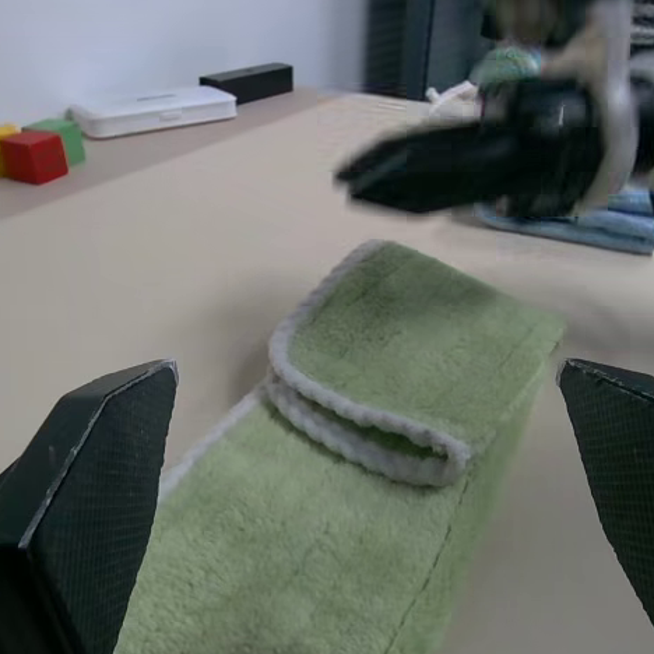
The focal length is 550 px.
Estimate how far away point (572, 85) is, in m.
0.238
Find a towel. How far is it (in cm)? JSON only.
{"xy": [299, 551], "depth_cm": 18.9}
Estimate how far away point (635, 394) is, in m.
0.078
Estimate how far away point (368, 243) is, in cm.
31.6
